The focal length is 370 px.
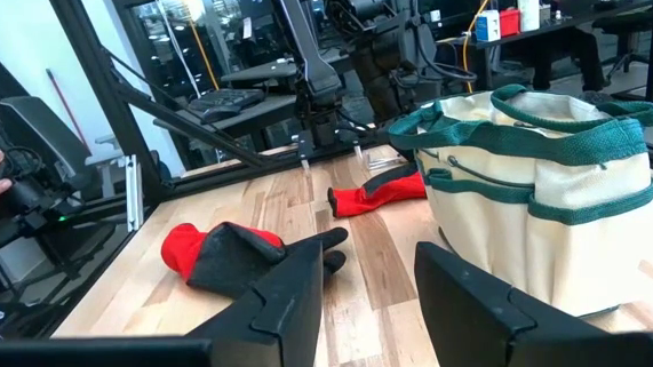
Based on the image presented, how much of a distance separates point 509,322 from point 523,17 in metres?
2.570

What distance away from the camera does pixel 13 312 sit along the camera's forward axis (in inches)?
19.12

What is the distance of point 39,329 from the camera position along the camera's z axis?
435 mm

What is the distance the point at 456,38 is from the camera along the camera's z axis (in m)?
2.395

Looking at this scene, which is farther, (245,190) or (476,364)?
(245,190)

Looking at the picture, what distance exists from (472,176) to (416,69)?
0.933 feet

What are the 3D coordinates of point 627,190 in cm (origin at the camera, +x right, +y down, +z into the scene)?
(17.0, 0.4, 20.2)

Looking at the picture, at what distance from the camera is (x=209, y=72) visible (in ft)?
9.631

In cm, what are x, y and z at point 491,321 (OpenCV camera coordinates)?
(2.9, 2.4, 6.3)

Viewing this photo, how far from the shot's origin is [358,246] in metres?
0.429

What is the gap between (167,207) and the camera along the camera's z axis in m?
0.716

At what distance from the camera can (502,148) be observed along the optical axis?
0.734 feet

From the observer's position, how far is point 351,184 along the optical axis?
1.959ft

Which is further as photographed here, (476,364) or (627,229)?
(627,229)

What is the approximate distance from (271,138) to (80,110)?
186.8 centimetres

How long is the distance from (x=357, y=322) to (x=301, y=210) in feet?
0.841

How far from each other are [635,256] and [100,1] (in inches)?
112.77

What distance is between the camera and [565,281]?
0.773ft

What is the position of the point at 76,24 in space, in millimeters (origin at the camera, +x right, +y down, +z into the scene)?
(-397, -252, 598)

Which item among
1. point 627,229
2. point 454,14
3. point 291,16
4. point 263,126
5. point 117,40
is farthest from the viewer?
point 454,14

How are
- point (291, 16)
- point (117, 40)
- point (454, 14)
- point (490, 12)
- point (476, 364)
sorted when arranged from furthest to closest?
point (454, 14)
point (117, 40)
point (490, 12)
point (291, 16)
point (476, 364)

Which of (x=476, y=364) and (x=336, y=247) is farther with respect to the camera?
(x=336, y=247)

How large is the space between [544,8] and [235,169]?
2283mm
